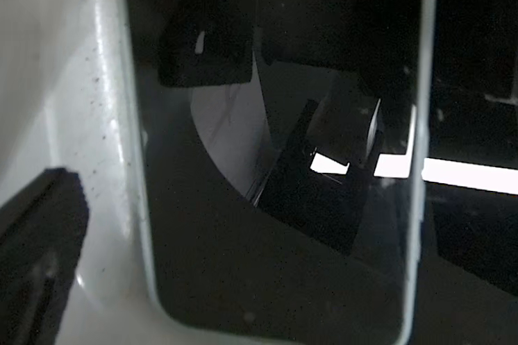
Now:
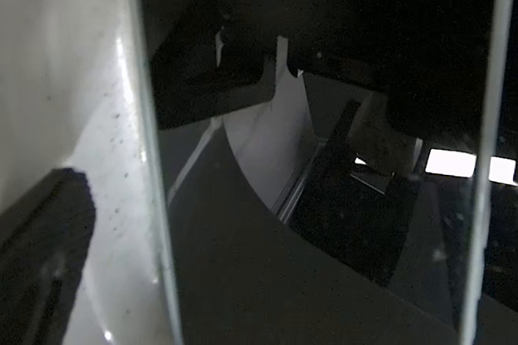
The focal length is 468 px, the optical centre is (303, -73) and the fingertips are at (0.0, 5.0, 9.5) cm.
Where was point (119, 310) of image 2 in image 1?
[95, 269]
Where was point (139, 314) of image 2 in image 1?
[113, 273]
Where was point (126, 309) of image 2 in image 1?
[101, 268]
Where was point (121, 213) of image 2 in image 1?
[99, 174]
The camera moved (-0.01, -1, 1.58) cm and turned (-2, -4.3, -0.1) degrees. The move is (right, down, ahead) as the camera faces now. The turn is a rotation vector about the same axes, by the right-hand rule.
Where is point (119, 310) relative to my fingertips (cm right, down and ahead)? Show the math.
Same point in image 1: (95, 269)
Lens distortion: small
Corrected for the turn = (95, 269) rotated by (2, 4.3, 0.1) degrees = (140, 235)
Parallax in y = 235 - 310 = -75 px
Pixels from centre = 235 - (-73) = 308 px
Depth = (focal length * move down - pixels from centre * move ahead) / parallax = (468 * (-1) - 308 * 1.58) / (-75) = (-468 - 486.64) / (-75) = -954.64 / (-75) = 12.7 cm
Right of the camera ≈ -5.0 cm
Down from the camera ≈ 9.8 cm
Offset = (right, down, depth) - fingertips = (-5.0, 9.8, 12.7) - (0.0, 5.0, 9.5) = (-5.0, 4.8, 3.2) cm
If I closed now, would that point be between the fingertips? no
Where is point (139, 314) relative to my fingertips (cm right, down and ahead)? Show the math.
Same point in image 1: (113, 273)
Lens distortion: small
Corrected for the turn = (113, 273) rotated by (2, 4.3, 0.1) degrees = (156, 239)
Parallax in y = 239 - 314 = -75 px
Pixels from centre = 239 - (-73) = 312 px
Depth = (focal length * move down - pixels from centre * move ahead) / parallax = (468 * (-1) - 312 * 1.58) / (-75) = (-468 - 492.96) / (-75) = -960.96 / (-75) = 12.8 cm
Right of the camera ≈ -4.5 cm
Down from the camera ≈ 10.0 cm
Offset = (right, down, depth) - fingertips = (-4.5, 10.0, 12.8) - (0.0, 5.0, 9.5) = (-4.5, 5.0, 3.3) cm
If I closed now, would that point be between the fingertips? no
